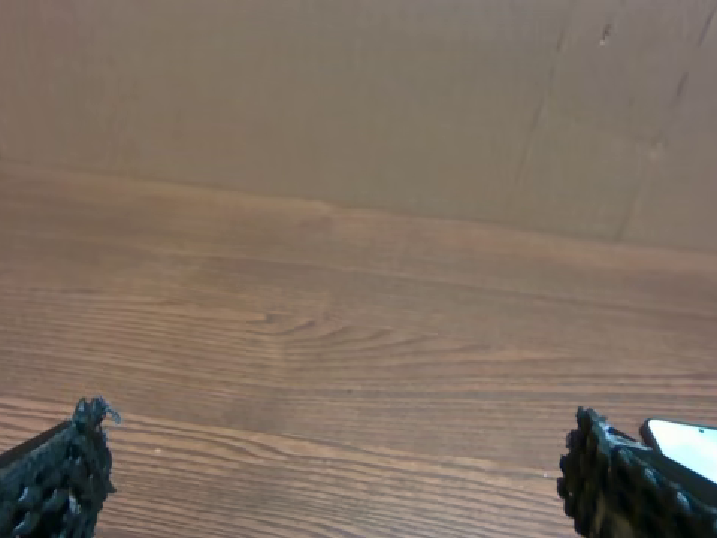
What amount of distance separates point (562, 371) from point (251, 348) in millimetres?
244

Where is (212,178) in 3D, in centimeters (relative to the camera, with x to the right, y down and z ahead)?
(-18.8, -11.6, 62.0)

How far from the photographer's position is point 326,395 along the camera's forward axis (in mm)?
333

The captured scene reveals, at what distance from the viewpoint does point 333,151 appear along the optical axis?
0.595 metres

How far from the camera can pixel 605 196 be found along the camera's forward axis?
0.604 meters

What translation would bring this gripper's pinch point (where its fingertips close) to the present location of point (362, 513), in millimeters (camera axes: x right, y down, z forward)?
(6, 99, 167)

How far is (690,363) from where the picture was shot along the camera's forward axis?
41.6cm

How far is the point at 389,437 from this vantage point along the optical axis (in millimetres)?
309

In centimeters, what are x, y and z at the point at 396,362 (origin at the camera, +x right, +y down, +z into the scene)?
(2.9, 7.1, 37.2)

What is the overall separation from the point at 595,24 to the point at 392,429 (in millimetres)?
474

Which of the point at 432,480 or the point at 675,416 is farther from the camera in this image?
the point at 675,416

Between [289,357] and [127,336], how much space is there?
123mm

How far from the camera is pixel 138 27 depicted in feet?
1.771

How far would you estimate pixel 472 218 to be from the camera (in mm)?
626

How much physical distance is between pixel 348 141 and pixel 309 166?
2.30 inches

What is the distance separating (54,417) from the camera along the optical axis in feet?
0.948

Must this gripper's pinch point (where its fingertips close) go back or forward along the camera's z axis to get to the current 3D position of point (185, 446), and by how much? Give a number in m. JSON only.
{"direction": "forward", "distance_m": 0.189}

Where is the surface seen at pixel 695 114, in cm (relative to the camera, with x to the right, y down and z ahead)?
(37.9, -17.4, 55.4)

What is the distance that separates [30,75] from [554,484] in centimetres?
69.1

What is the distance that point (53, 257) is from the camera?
440 millimetres

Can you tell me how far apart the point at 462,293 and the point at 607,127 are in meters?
0.281

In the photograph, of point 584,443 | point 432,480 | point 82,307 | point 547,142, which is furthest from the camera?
point 547,142

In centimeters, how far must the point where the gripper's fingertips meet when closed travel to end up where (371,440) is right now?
22.3

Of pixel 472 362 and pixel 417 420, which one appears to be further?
pixel 472 362

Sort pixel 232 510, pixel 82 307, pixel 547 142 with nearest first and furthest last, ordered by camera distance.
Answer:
pixel 232 510
pixel 82 307
pixel 547 142

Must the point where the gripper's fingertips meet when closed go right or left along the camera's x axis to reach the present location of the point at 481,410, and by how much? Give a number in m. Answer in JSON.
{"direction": "right", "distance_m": 0.090}

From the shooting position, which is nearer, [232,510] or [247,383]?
[232,510]
